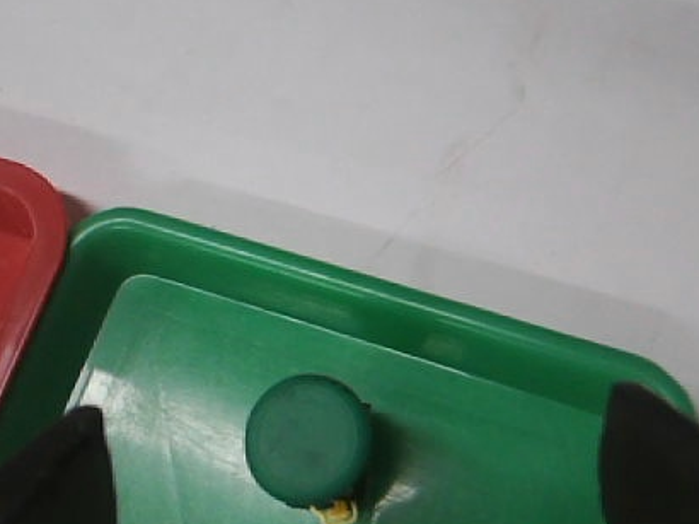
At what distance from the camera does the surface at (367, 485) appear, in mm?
319
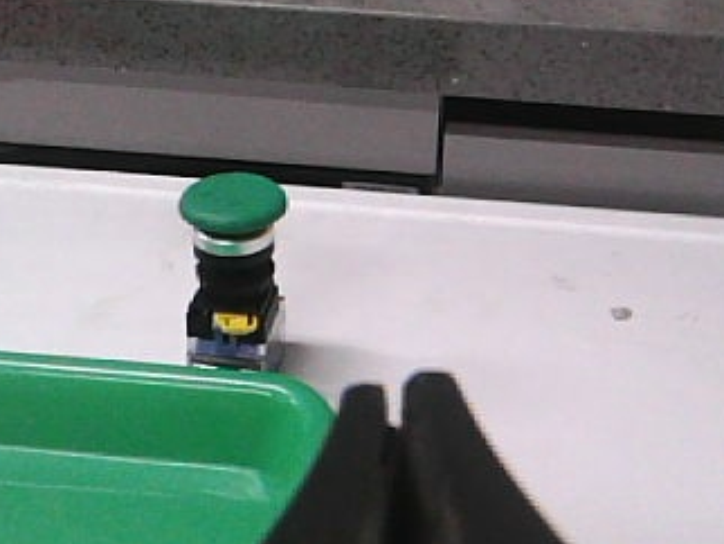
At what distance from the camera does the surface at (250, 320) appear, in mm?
399
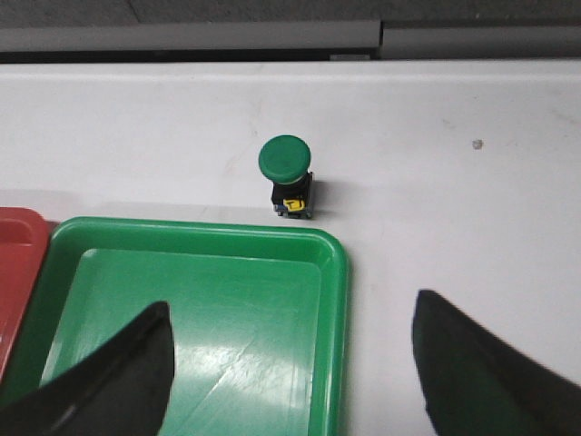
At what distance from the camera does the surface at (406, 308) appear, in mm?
337
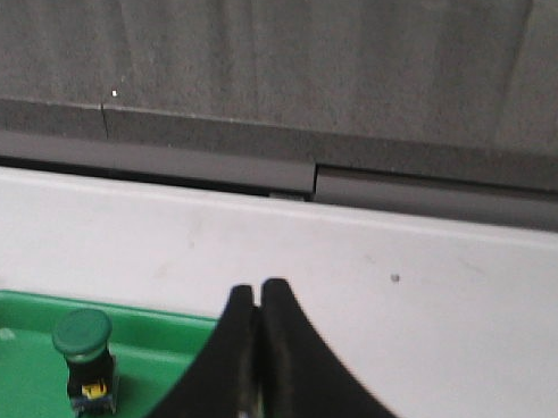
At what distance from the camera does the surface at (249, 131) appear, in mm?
556
